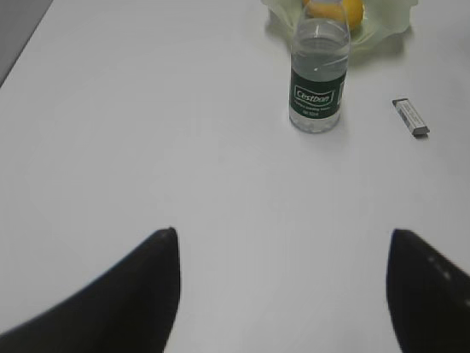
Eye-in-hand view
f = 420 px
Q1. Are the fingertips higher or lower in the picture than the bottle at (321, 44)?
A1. lower

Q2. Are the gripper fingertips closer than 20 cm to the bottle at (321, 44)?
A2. no

